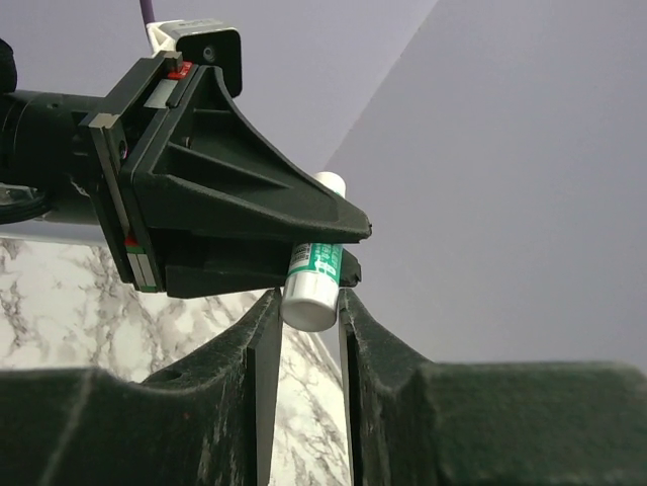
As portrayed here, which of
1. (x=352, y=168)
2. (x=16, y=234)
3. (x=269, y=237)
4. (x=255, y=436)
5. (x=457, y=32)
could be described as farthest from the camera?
(x=352, y=168)

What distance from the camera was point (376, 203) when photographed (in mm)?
773

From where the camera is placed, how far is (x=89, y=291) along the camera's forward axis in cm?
57.5

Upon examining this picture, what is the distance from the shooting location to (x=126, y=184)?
0.128 m

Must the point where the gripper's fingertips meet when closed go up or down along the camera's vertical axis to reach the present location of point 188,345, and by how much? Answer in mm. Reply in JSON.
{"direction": "down", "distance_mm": 134}

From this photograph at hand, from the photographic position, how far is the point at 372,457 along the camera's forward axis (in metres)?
0.062

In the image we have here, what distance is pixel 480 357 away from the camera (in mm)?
618

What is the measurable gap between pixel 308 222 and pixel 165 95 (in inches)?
3.43

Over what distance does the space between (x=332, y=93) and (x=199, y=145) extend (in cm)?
61.7

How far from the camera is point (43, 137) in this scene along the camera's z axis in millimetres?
151

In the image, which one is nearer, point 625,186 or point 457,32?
point 625,186

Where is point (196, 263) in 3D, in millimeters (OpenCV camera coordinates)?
(-51, 7, 157)

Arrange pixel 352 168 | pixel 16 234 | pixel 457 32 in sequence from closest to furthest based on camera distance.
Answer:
pixel 16 234 < pixel 457 32 < pixel 352 168

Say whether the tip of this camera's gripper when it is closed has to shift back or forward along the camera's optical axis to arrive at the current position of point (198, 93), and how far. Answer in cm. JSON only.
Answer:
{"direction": "forward", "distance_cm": 3.0}

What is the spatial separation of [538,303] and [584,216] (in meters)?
0.137

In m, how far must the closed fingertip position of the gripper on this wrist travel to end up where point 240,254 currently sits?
0.035

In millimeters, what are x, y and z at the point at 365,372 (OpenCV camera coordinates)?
(7, 23, 74)

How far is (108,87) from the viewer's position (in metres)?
0.531

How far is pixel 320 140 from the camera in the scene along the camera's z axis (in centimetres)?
80.5

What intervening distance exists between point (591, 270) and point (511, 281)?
107mm

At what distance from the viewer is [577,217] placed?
1.792ft

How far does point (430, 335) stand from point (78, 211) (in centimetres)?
60.9

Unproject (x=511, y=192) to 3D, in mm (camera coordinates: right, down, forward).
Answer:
(285, -82, 608)

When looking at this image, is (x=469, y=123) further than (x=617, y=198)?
Yes

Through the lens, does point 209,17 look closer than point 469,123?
Yes

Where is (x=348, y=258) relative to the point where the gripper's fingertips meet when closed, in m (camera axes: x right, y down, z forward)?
(0.015, -0.014, 0.019)

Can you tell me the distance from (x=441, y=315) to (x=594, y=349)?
220 millimetres
